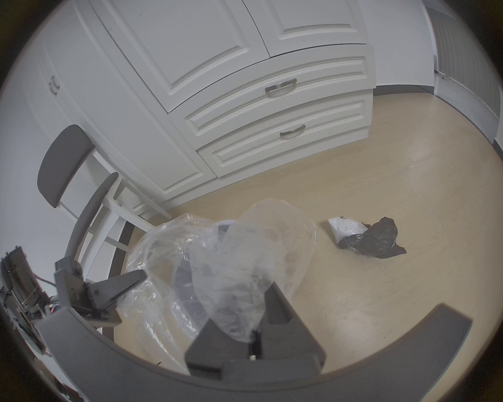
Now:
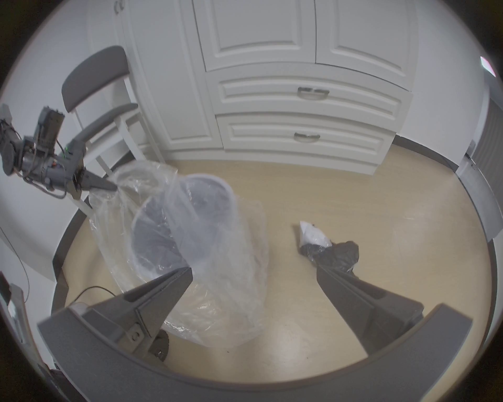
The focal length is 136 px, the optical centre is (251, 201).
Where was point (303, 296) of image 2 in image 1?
[359, 286]
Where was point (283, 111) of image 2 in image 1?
[260, 118]
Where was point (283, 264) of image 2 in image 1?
[328, 265]
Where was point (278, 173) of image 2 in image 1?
[281, 178]
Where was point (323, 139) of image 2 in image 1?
[309, 127]
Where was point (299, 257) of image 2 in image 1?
[341, 252]
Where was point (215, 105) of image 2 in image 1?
[191, 141]
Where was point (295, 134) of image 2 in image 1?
[281, 134]
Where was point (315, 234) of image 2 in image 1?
[347, 225]
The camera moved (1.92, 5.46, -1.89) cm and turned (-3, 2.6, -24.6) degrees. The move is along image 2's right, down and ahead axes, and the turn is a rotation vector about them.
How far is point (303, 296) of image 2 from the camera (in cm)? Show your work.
Same point in image 1: (359, 286)
Lens distortion: too large to triangulate
Estimated depth ≈ 31.4 cm
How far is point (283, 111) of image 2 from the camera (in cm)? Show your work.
Same point in image 1: (260, 118)
Lens distortion: too large to triangulate
Estimated depth ≈ 44.9 cm
